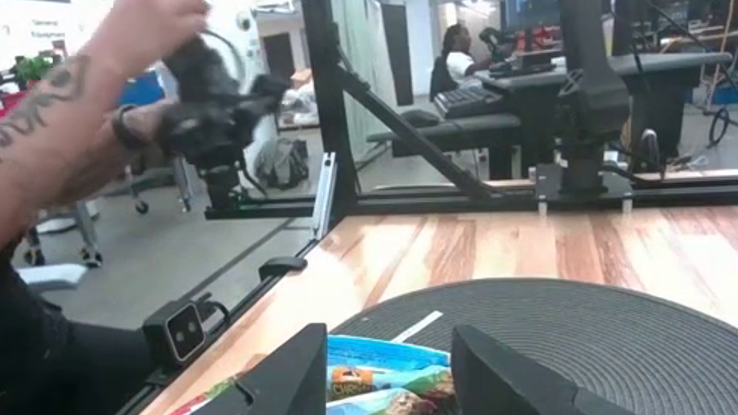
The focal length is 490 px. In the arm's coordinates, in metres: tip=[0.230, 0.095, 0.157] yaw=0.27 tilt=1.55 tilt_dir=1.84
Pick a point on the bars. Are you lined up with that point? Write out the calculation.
Bars: at (381, 399)
Where the gripper would land, going straight down: below the image
Offset right in the image ≈ -0.001 m
Offset up in the image ≈ 0.167 m
Image right, in the arm's axes = (cos(yaw), sin(yaw)) = (cos(0.27), sin(0.27)) = (0.964, 0.267)
Image up, in the arm's axes = (-sin(yaw), cos(yaw)) = (-0.267, 0.964)
Move = offset right × image right + offset up × image up = -0.001 × (0.964, 0.267) + 0.167 × (-0.267, 0.964) = (-0.046, 0.161) m
Goal = tip + move = (0.230, 0.095) + (-0.046, 0.161) = (0.184, 0.256) m
Length of the move = √((-0.046)² + 0.161²) = 0.167 m
Lined up (within 0.02 m)? 0.167 ≥ 0.02, so no
